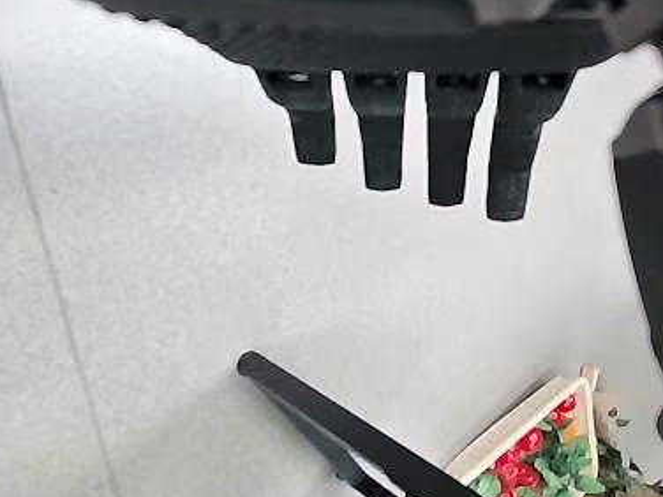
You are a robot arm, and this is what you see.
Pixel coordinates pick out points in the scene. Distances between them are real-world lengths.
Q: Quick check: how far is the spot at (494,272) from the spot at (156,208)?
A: 0.661 meters
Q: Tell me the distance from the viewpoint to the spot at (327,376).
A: 0.796 meters
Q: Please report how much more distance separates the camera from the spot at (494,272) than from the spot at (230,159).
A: 0.384 meters
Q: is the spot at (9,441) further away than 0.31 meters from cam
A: yes
